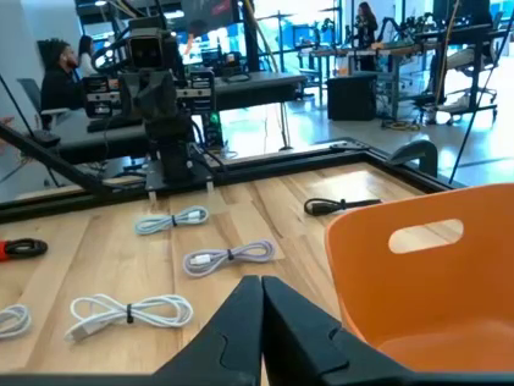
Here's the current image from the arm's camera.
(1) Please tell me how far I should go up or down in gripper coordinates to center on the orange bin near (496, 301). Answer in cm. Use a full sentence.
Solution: The TCP, moving up or down in gripper coordinates to center on the orange bin near (496, 301), needs to go 11.7 cm down.
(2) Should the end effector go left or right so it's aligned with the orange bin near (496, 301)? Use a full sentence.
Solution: Relative to my fingers, the orange bin near (496, 301) is on my right.
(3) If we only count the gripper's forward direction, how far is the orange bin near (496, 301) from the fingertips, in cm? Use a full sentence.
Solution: The gripper's remaining advance to be level with the orange bin near (496, 301) is 18.2 cm.
